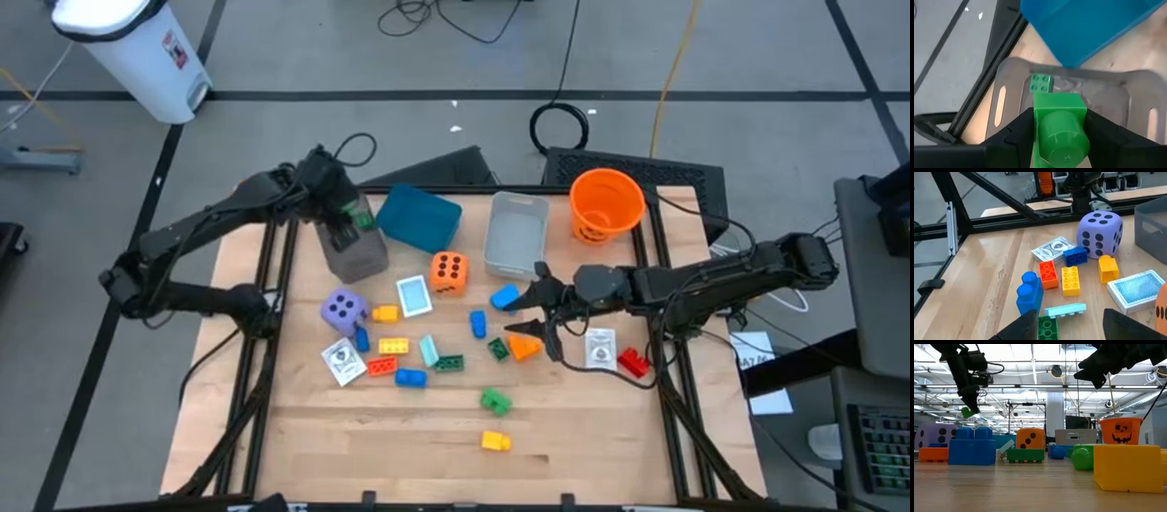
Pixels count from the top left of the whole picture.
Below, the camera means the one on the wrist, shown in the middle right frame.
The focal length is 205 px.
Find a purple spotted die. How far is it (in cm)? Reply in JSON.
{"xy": [1100, 232], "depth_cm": 40.4}
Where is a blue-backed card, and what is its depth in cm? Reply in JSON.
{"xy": [1137, 288], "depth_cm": 35.0}
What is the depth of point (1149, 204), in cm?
45.1
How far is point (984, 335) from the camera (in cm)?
35.1
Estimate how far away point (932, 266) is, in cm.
207.1
